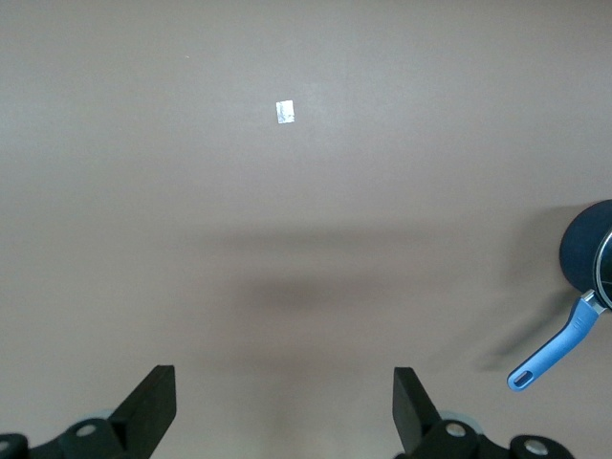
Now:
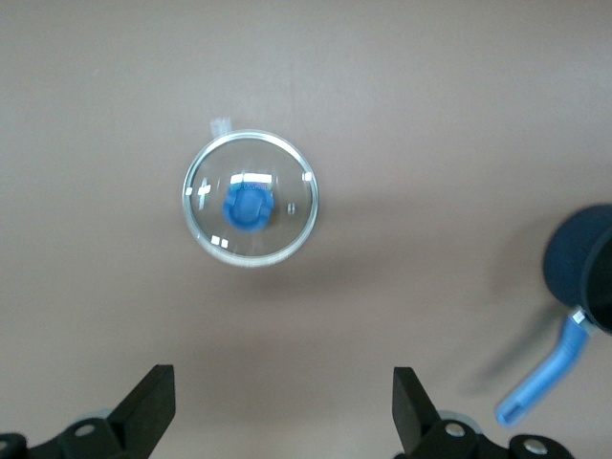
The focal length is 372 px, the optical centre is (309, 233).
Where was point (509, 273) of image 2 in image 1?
[527, 256]
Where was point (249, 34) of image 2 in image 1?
[315, 31]
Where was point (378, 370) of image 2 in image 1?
[401, 335]
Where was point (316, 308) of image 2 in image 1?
[351, 272]
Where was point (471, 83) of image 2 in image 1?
[504, 83]
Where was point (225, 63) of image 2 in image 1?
[293, 54]
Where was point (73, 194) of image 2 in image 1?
[156, 156]
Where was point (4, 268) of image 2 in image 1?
[94, 214]
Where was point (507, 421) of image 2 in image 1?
[518, 386]
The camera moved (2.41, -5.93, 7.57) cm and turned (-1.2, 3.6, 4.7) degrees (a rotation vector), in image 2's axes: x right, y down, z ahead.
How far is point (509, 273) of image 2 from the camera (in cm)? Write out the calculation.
In image 1: (527, 256)
Lens distortion: small
Without the rotation = (527, 256) rotated by (1.2, -3.6, -4.7) degrees = (497, 231)
Parallax in y = 231 − 273 = -42 px
Pixels from centre = 231 − 233 = -2 px
Depth = (focal length × move down − pixels from centre × move ahead) ÷ parallax = (372 × (-5.93) − (-2) × 7.57) ÷ (-42) = (-2205.96 − (-15.14)) ÷ (-42) = -2190.82 ÷ (-42) = 52.2 cm
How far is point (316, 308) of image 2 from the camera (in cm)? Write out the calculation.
In image 1: (351, 272)
Lens distortion: small
Without the rotation = (351, 272) rotated by (1.2, -3.6, -4.7) degrees = (330, 261)
Parallax in y = 261 − 308 = -47 px
Pixels from centre = 261 − 233 = 28 px
Depth = (focal length × move down − pixels from centre × move ahead) ÷ parallax = (372 × (-5.93) − 28 × 7.57) ÷ (-47) = (-2205.96 − 211.96) ÷ (-47) = -2417.92 ÷ (-47) = 51.4 cm
